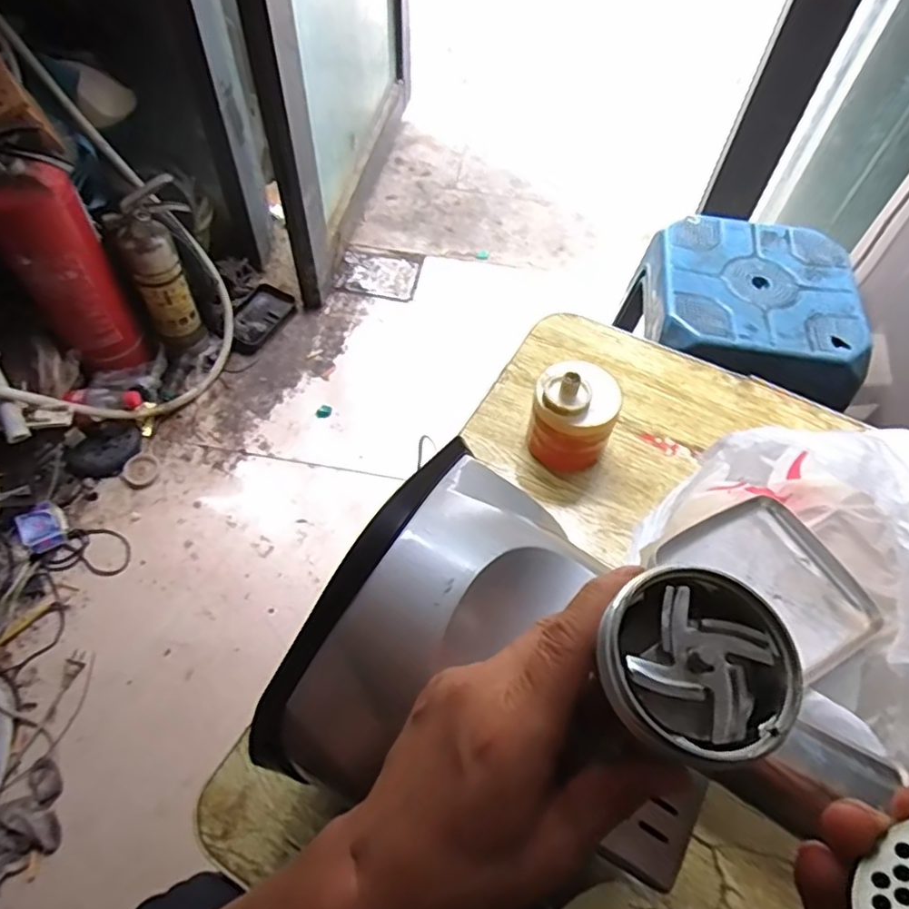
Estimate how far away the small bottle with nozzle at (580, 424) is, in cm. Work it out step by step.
Opposite edges: (574, 360), (574, 474)
True size: about 11.5 cm
Apparent size = 474 - 360 = 114 px
Focal length: about 630 px
Depth = focal length * true size / apparent size = 630 * 11.5 / 114 = 63.6 cm
